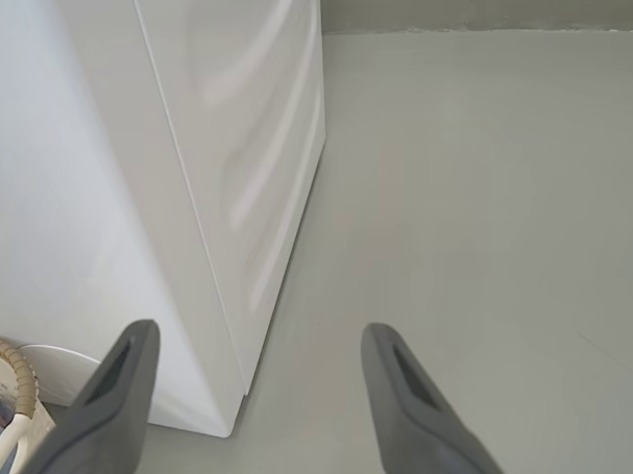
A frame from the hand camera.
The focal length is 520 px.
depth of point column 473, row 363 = 18in.
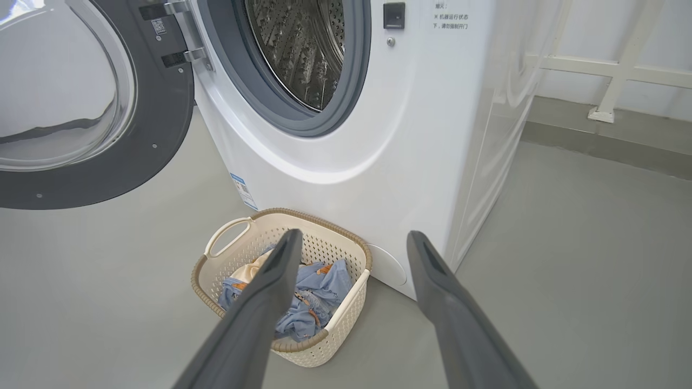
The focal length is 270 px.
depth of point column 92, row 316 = 21in.
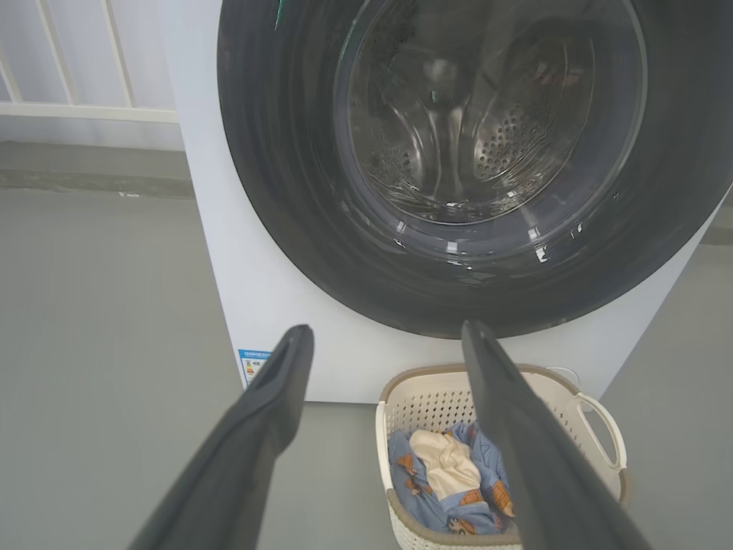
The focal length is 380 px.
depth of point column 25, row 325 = 29in.
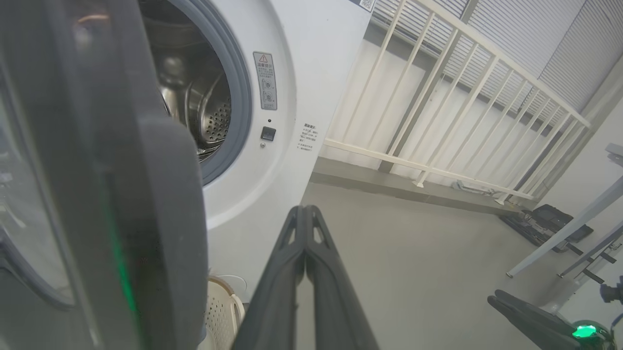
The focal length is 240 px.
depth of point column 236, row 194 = 17in.
